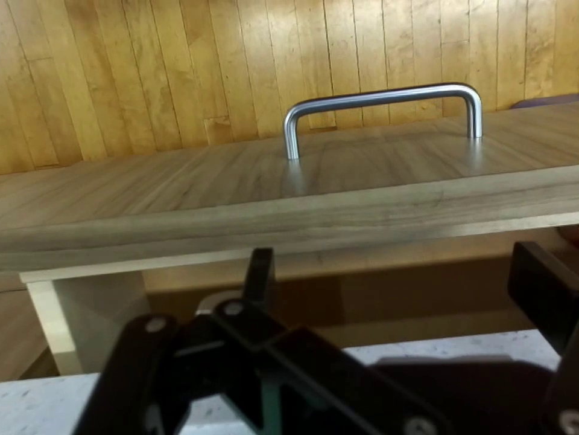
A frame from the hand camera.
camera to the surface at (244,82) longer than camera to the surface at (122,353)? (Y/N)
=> Y
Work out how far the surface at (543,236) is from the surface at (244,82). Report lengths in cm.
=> approx. 76.5 centimeters
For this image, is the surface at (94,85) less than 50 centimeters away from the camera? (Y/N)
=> N
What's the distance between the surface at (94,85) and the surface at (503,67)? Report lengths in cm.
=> approx. 86.9 centimeters
